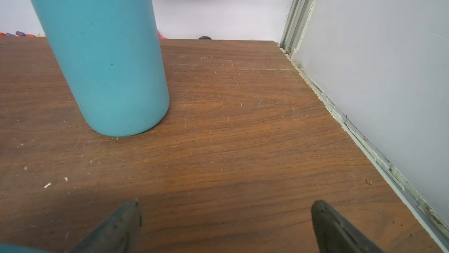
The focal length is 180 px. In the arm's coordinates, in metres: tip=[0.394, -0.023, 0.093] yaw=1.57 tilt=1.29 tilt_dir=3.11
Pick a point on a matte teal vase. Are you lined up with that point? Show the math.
Matte teal vase: at (103, 50)
Where the gripper would land, going straight down: (213, 252)
Error right in the image ≈ -0.097 m
Error up in the image ≈ 0.096 m
Image right, in the arm's axes = (cos(yaw), sin(yaw)) = (cos(1.57), sin(1.57)) = (0.001, 1.000)
Image up, in the arm's axes = (-sin(yaw), cos(yaw)) = (-1.000, 0.001)
Move = error right · image right + error up · image up = -0.097 · (0.001, 1.000) + 0.096 · (-1.000, 0.001) = (-0.096, -0.097) m
Target = tip + move = (0.394, -0.023) + (-0.096, -0.097) = (0.298, -0.120) m
Distance to move = √((-0.096)² + (-0.097)²) = 0.136 m
Lined up (within 0.02 m)? 0.136 ≥ 0.02, so no
